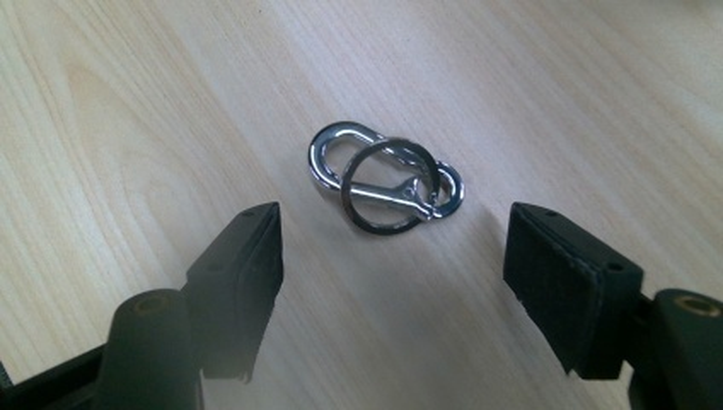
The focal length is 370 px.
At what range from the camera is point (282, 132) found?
123mm

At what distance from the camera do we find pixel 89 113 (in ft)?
0.417

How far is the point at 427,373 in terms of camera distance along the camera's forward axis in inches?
4.49

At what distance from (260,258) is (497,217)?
0.074m

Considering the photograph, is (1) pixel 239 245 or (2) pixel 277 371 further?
(2) pixel 277 371

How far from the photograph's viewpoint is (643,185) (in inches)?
4.51

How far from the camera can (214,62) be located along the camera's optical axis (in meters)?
0.126

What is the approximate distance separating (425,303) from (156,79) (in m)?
0.117

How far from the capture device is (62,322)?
0.399 feet

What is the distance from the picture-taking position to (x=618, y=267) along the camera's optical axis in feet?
0.213

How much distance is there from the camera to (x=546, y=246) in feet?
0.254

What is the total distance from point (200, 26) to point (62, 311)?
10.7cm

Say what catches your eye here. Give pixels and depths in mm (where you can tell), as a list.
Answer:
- key ring [387, 199]
- shiny metal snap clip [387, 176]: 120 mm

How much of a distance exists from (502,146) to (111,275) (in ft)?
0.441

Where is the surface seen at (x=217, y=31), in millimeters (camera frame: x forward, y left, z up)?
(127, 49, 60)

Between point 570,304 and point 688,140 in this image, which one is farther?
point 688,140

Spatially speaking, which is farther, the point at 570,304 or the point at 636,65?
the point at 636,65

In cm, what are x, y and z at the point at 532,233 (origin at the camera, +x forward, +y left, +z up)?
(8.2, -3.8, -0.6)
